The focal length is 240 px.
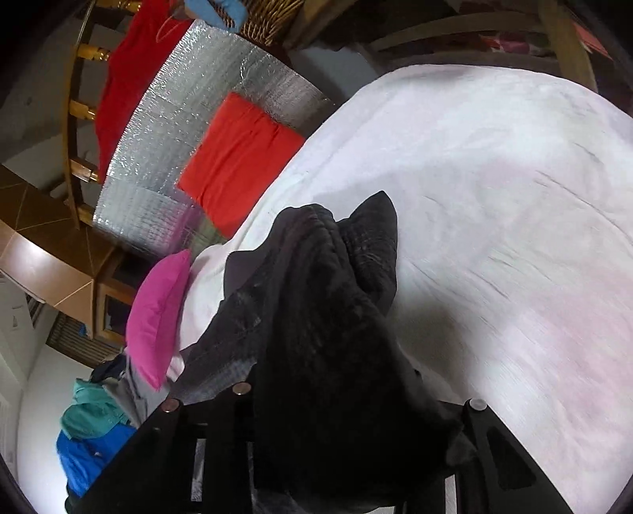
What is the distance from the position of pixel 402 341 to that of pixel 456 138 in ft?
0.690

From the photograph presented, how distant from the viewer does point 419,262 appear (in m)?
0.190

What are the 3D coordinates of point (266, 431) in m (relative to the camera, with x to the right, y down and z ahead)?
(-0.020, 0.056, 0.075)

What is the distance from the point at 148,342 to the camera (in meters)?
0.506

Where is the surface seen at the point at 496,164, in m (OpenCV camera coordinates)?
(0.151, -0.098, 0.151)

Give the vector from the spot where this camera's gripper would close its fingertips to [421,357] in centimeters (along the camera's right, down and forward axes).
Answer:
(7.0, 1.9, 2.5)

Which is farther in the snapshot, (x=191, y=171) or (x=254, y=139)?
(x=191, y=171)

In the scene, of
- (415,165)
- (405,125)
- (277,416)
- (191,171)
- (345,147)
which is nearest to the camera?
(277,416)

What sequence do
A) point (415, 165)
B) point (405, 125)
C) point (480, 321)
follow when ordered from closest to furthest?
point (480, 321), point (415, 165), point (405, 125)

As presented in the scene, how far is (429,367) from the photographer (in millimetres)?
146

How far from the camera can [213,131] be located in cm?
65.9

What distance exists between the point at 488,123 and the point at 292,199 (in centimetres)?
34.2

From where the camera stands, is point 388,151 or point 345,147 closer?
point 388,151

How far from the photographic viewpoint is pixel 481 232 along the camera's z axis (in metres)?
0.151

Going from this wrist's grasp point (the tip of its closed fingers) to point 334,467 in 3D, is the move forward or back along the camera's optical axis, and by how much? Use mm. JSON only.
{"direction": "back", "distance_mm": 70}

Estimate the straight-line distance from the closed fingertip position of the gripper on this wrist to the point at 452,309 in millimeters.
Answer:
97

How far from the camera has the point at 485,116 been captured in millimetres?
170

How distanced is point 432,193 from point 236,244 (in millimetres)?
497

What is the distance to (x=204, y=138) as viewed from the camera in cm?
67.7

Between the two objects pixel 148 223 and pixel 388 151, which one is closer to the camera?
pixel 388 151

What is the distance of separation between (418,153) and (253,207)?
52.4cm

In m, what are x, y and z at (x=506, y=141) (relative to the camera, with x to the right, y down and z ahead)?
(0.169, -0.125, 0.146)

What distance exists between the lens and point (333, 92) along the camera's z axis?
71.3 cm

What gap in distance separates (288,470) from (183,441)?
1.47 inches

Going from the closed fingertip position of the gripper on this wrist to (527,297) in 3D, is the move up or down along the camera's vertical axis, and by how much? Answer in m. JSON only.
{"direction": "up", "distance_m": 0.024}

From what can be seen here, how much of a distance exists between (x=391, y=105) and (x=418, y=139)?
13.8 centimetres

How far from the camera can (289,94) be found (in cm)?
67.3
